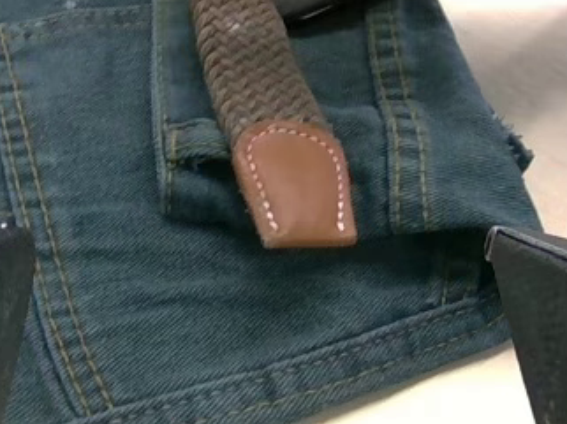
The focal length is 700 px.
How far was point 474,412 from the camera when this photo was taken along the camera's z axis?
197 mm

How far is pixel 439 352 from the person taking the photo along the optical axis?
0.197 m

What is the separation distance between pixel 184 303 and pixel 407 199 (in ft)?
0.225

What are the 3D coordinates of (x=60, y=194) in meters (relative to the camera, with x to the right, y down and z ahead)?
(-0.063, -0.005, 0.190)

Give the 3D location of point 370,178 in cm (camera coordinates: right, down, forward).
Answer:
(2.5, -1.0, 20.6)

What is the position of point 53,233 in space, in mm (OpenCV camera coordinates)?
(-62, 6, 182)

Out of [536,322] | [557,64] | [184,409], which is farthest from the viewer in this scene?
[557,64]

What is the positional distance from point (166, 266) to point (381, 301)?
0.060m

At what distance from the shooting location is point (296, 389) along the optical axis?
6.97 inches

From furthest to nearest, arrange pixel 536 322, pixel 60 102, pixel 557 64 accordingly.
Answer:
pixel 557 64
pixel 60 102
pixel 536 322

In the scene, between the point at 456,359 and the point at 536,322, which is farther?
the point at 456,359

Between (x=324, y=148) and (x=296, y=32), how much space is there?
0.213 ft

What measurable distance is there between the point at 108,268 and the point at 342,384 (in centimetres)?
6.9

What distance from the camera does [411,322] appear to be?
0.195 metres

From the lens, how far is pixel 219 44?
20.7 centimetres

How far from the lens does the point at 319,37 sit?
23.8 centimetres

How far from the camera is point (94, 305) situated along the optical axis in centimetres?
17.6

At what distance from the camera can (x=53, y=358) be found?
163 millimetres

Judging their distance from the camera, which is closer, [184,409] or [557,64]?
[184,409]

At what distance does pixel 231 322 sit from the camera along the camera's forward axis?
0.604 feet

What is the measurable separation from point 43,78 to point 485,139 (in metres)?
0.138

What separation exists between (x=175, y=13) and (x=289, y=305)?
0.345 feet

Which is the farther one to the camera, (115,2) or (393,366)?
(115,2)
